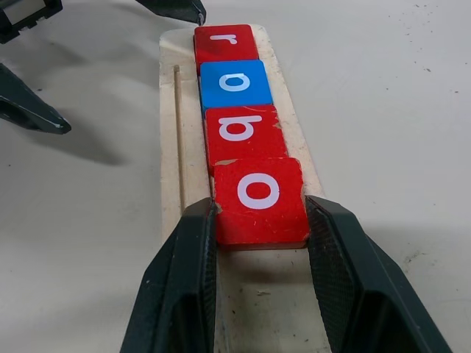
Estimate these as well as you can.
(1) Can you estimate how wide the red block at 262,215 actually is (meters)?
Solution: 0.03 m
